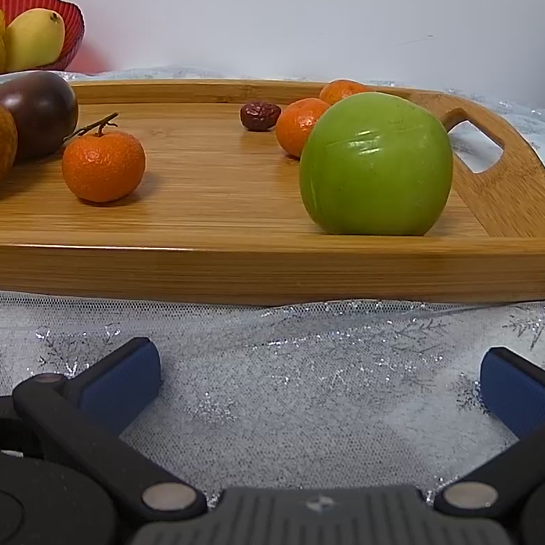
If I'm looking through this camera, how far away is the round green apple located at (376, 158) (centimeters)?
Roughly 17.5 cm.
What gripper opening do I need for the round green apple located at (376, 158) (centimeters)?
Roughly 5.6 cm.
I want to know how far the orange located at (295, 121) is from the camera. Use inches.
Roughly 11.0 in.
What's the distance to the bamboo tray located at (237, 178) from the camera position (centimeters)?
Roughly 26.1 cm.
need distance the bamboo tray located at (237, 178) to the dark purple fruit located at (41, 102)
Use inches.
Roughly 4.8 in.
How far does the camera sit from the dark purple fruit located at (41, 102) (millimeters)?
Roughly 251 mm.
